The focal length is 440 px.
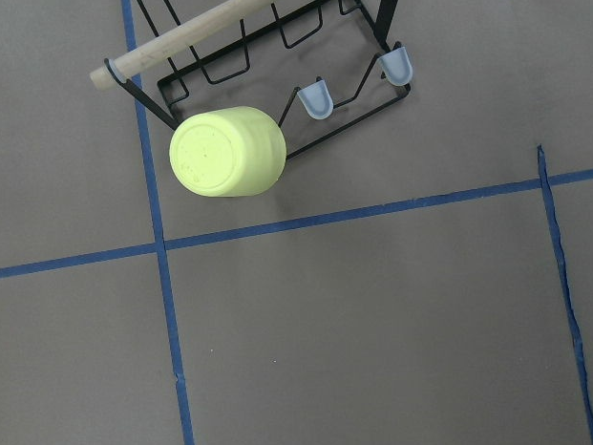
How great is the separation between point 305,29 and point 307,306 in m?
0.291

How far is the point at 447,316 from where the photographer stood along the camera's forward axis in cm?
45.0

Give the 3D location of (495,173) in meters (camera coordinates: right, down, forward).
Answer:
(0.205, -0.051, 0.457)

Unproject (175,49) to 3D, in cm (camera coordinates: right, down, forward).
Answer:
(-8.0, -11.5, 29.4)

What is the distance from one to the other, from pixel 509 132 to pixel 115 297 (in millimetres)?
443

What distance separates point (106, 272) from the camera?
1.520ft

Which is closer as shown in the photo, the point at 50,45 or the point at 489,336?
the point at 489,336

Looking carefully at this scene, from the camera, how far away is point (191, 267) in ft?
1.513

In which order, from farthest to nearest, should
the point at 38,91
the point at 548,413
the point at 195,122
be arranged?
the point at 38,91, the point at 548,413, the point at 195,122

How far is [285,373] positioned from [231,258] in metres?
0.130

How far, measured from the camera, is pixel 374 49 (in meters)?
0.467

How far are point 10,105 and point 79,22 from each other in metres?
0.116

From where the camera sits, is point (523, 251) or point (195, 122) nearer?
point (195, 122)

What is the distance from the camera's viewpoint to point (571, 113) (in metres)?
0.457

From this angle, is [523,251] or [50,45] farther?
[50,45]

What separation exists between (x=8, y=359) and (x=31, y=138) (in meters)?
0.233

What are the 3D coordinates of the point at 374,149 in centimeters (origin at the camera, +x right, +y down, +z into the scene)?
(8.2, -7.6, 46.2)

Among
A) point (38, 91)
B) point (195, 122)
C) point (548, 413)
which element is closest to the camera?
point (195, 122)

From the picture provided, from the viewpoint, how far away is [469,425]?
443 mm

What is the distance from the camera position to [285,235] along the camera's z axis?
1.510 ft

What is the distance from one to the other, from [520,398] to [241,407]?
0.282m

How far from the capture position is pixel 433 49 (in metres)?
0.466

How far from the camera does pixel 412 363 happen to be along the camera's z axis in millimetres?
449
